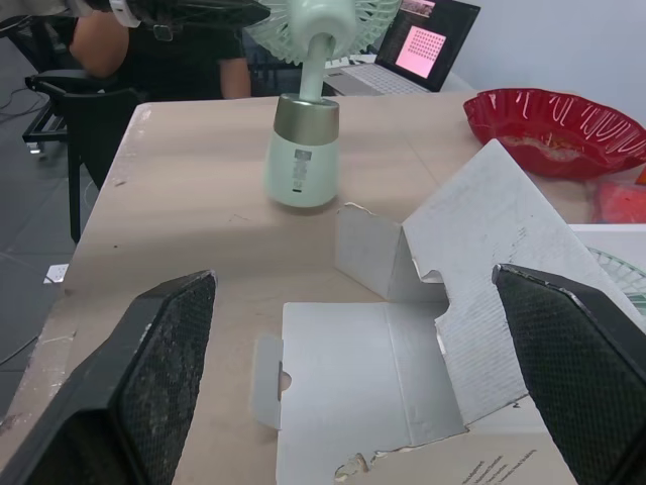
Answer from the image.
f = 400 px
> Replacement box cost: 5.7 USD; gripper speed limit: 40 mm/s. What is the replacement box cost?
The replacement box costs 5.7 USD.
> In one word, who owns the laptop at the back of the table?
Unknown
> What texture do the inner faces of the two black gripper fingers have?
A fine, bumpy grid texture
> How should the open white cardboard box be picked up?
Grip it gently by one of its upright walls so the thin, torn cardboard doesn't crush or rip further.
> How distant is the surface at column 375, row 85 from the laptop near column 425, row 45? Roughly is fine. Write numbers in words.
six inches
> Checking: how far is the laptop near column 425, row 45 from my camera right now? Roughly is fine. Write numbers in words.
thirty-nine inches
